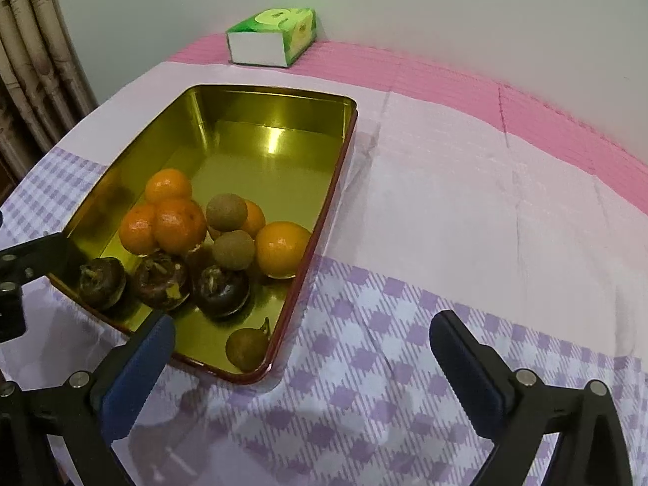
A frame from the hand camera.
Question: To tow the cloth located at (479,202) toward the nearer side edge of the picture, do you pull it left?
Answer: No

Question: If this photo were cut into a left photo and a right photo, which one, right or left, would the cloth located at (479,202) mostly fit into?
Answer: Right

